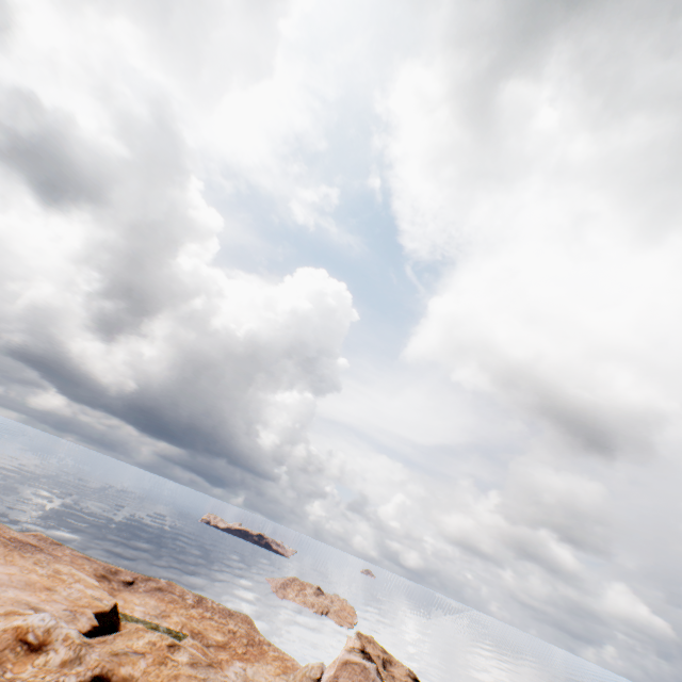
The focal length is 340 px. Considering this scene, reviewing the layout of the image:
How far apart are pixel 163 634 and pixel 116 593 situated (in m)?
16.6

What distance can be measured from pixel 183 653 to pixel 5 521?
223 feet

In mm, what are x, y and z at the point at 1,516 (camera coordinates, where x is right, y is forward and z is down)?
(-65691, 66000, 33928)

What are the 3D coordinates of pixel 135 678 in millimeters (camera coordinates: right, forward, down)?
(-11524, 19156, 18947)

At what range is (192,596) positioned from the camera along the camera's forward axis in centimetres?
4234

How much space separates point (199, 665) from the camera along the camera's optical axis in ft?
74.3

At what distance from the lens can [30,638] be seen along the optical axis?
18250 millimetres

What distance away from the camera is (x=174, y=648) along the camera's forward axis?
2302cm

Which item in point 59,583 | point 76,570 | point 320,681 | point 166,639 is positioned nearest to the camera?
point 166,639

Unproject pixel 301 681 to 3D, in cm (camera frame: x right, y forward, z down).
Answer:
(-408, 3481, 3476)

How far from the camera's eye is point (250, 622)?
144ft

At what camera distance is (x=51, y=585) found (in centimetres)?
2627

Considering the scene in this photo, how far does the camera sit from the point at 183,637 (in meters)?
34.1

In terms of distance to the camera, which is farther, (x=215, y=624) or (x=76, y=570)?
(x=215, y=624)

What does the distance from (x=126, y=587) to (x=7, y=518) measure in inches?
2018

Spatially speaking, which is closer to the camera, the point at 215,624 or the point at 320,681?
the point at 320,681

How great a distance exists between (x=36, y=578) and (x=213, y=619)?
22.1m

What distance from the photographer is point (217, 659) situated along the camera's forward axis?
3375cm

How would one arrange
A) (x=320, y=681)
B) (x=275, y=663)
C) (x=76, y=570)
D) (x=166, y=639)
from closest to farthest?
(x=166, y=639) → (x=76, y=570) → (x=320, y=681) → (x=275, y=663)

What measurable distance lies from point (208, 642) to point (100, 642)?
1871cm

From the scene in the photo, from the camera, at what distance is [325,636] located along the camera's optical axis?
249ft

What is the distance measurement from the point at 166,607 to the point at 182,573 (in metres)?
48.9

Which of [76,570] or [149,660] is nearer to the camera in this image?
[149,660]
